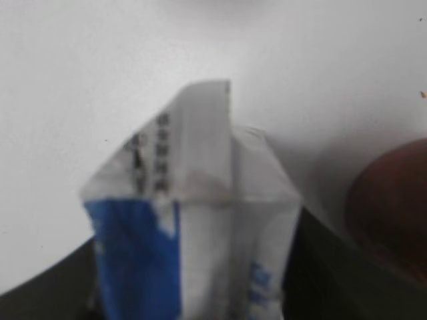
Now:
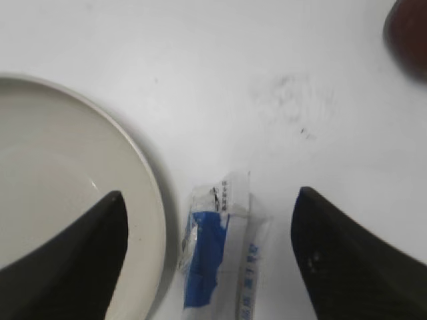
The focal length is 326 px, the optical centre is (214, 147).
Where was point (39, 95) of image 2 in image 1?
out of view
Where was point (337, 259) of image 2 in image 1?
on the gripper
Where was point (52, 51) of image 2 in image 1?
out of view
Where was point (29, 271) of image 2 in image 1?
on the gripper
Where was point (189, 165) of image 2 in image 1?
out of view
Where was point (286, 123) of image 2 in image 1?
out of view
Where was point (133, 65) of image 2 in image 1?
out of view
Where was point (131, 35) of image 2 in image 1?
out of view
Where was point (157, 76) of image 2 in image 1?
out of view
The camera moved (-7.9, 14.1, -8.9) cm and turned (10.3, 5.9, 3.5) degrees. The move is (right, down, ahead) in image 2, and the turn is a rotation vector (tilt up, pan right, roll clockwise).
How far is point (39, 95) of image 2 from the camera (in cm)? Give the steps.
In image 1: out of view, so can't triangulate
Depth ≈ 20.6 cm
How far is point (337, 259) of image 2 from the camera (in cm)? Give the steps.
In image 1: it moves with the camera, so can't triangulate
Depth ≈ 8.5 cm
